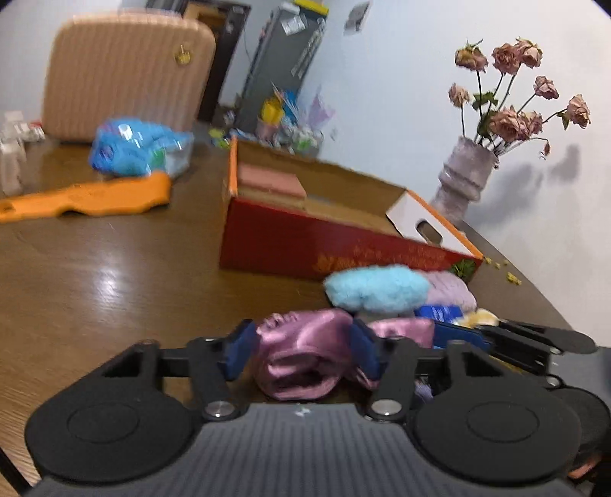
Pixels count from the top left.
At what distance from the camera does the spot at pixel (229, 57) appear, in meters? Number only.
3.483

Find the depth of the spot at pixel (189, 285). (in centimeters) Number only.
21.4

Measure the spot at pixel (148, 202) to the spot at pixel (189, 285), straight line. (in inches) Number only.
5.1

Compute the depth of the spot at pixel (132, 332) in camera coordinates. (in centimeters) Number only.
15.8

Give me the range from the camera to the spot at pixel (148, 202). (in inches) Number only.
10.9

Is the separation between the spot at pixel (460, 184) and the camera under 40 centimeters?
no

